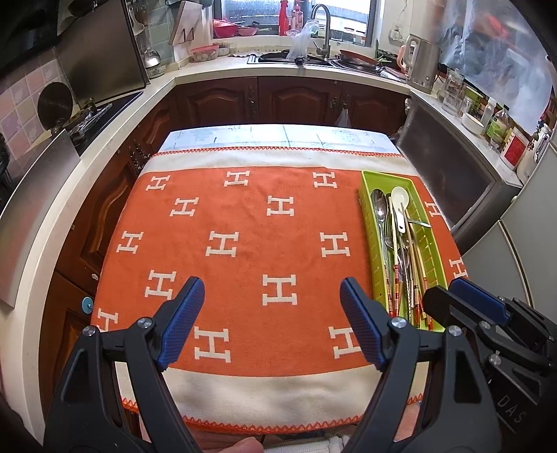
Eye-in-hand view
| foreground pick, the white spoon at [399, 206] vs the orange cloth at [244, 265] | the orange cloth |
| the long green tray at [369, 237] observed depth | 0.319 m |
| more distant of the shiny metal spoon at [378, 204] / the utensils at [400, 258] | the shiny metal spoon |
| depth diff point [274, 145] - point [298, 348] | 0.267 m |
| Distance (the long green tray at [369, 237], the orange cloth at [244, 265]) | 0.200 m |
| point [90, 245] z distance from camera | 0.334 m |
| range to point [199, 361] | 0.211 m |
